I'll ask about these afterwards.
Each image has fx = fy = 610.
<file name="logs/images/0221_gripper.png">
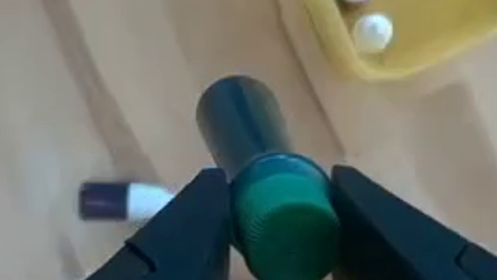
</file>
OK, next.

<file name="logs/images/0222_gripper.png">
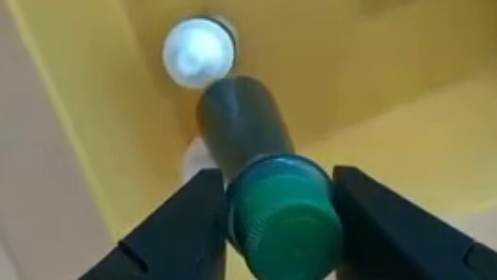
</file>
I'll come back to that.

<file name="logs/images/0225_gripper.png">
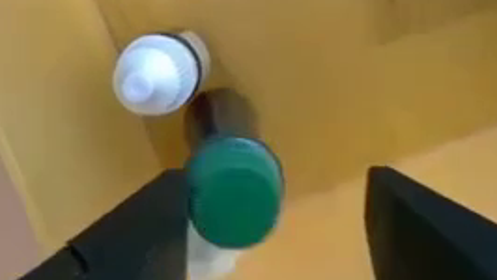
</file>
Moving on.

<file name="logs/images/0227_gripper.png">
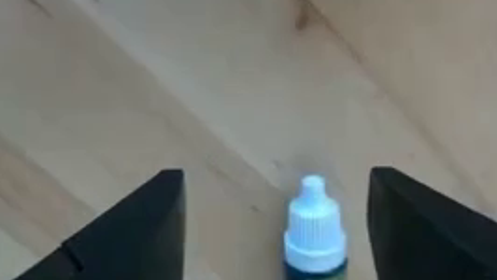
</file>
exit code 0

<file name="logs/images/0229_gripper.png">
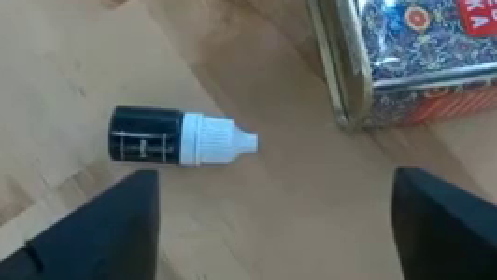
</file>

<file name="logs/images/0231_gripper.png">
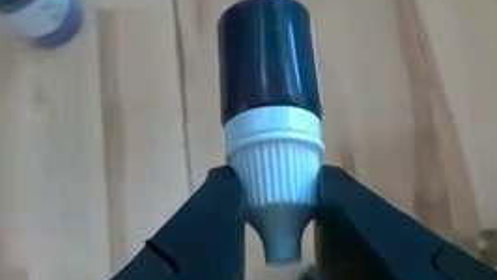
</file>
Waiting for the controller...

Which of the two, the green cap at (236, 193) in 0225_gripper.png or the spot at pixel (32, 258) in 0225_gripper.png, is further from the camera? the spot at pixel (32, 258) in 0225_gripper.png
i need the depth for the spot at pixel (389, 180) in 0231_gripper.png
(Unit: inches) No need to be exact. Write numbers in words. twelve inches
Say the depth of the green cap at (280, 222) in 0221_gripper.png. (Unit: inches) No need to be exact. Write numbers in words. four inches
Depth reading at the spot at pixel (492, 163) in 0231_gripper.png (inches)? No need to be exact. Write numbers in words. twelve inches
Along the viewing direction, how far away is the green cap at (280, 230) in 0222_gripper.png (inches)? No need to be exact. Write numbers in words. four inches
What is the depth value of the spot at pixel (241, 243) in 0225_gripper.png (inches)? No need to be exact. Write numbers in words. four inches
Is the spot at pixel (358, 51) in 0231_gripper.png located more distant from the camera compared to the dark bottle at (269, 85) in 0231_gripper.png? yes
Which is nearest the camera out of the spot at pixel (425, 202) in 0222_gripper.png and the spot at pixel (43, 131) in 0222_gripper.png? the spot at pixel (425, 202) in 0222_gripper.png
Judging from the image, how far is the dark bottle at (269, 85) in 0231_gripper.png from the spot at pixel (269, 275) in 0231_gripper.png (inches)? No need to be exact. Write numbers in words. nine inches
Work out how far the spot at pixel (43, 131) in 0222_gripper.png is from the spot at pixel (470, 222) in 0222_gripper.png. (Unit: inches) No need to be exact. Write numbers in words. five inches
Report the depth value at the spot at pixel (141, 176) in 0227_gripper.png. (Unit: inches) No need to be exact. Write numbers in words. seven inches
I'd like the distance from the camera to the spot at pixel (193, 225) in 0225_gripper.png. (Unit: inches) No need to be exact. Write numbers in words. four inches
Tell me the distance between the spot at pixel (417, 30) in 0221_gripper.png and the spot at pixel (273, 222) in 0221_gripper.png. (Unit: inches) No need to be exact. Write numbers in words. ten inches
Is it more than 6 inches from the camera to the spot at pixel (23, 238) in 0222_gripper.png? yes
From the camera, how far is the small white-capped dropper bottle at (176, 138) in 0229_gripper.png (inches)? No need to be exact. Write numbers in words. eight inches
